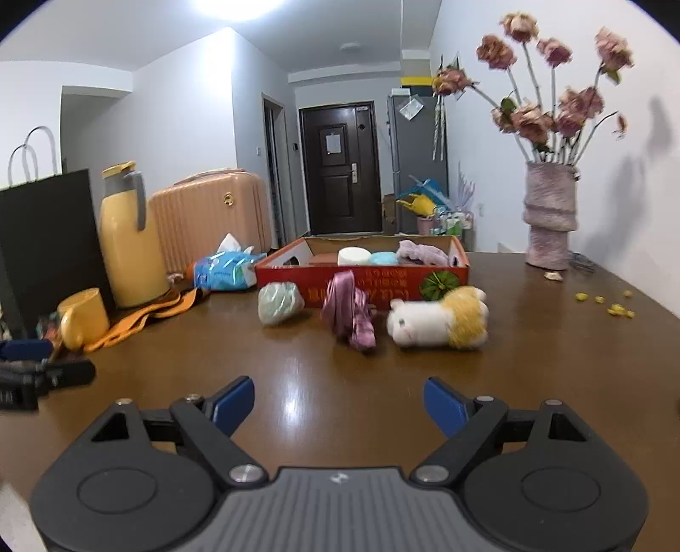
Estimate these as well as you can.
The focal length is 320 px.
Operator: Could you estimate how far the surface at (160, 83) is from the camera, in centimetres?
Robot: approx. 232 centimeters
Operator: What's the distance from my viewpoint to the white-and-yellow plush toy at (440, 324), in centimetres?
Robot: approx. 34 centimeters
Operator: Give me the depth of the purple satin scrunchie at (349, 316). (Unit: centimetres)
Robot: approx. 37 centimeters
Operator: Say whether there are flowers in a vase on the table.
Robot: Yes, there are.
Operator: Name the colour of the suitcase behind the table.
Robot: Pink.
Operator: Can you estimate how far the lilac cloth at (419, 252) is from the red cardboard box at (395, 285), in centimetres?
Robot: approx. 17 centimeters
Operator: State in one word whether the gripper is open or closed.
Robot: Open
